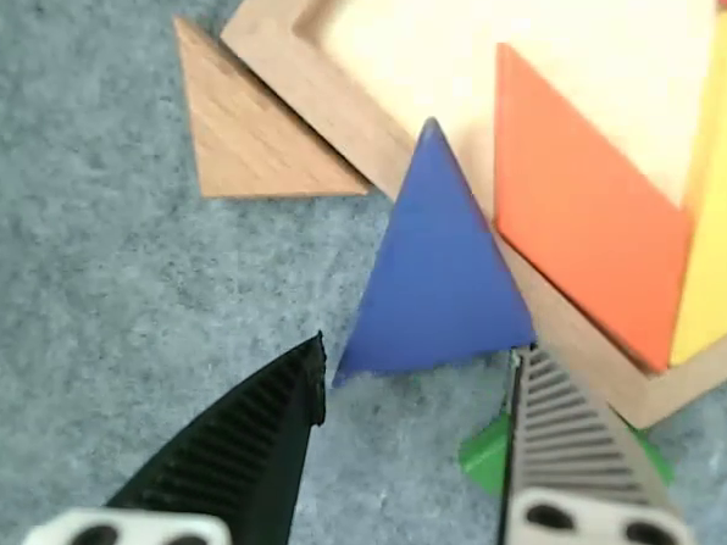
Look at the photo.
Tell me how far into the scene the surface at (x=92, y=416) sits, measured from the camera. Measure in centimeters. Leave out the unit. 15.0
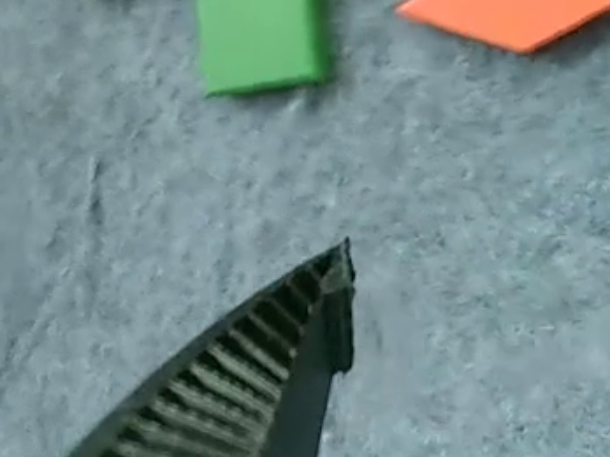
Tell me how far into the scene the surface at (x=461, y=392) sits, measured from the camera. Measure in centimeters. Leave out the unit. 21.5
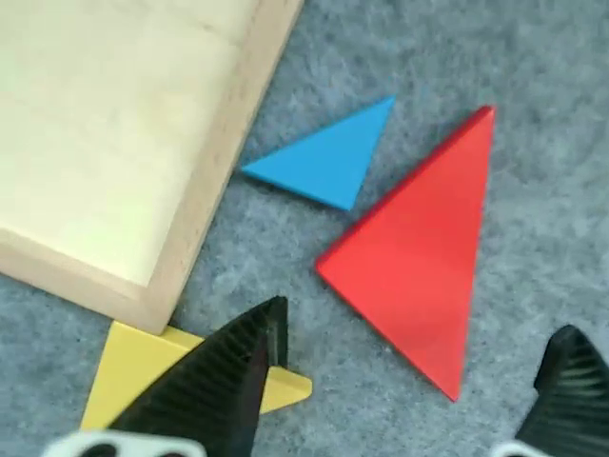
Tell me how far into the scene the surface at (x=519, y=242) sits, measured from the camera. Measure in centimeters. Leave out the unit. 13.7
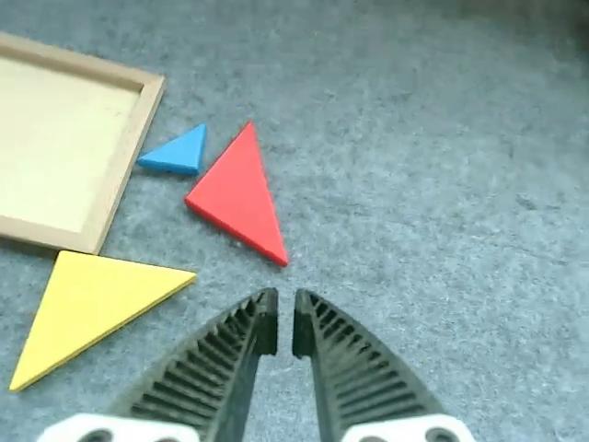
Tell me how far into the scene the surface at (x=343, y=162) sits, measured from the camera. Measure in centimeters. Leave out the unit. 26.9
